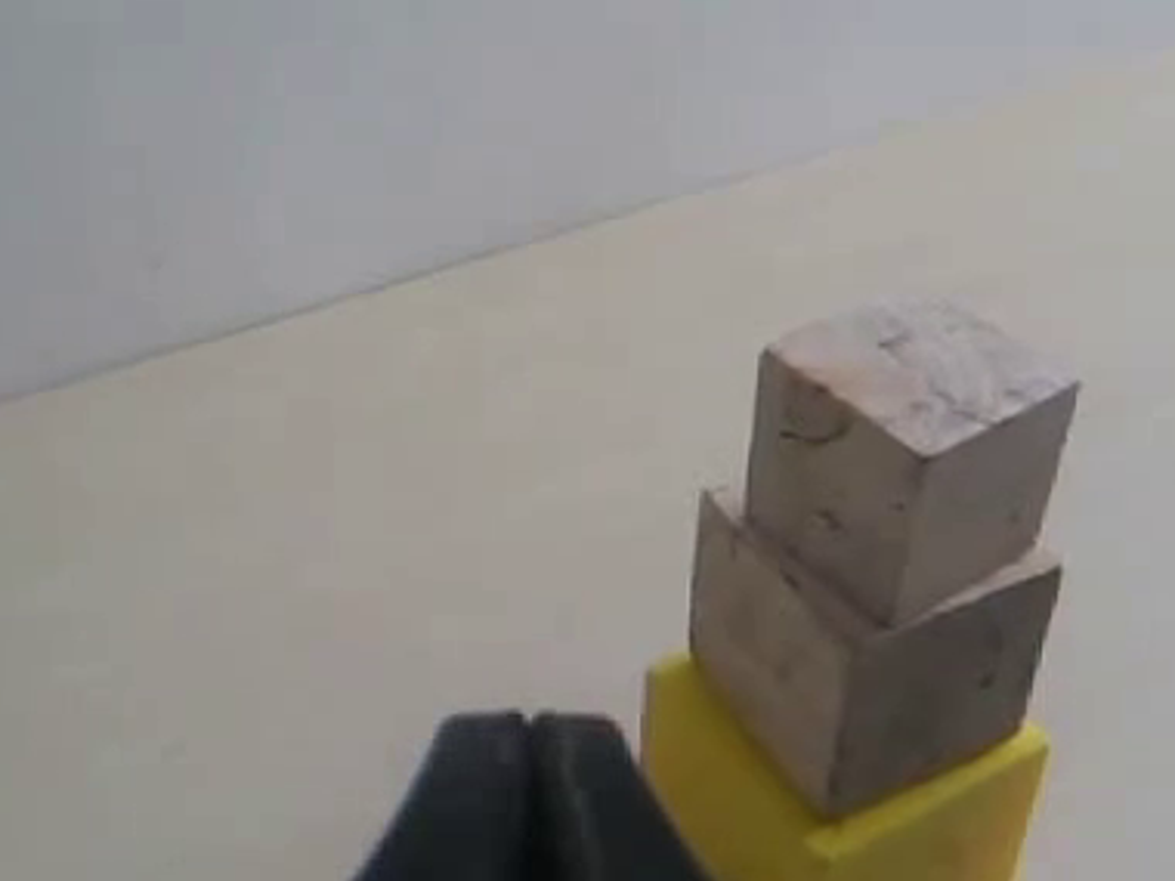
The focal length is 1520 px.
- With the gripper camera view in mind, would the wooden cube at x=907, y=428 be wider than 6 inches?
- Nope.
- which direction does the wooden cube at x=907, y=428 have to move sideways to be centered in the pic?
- Left.
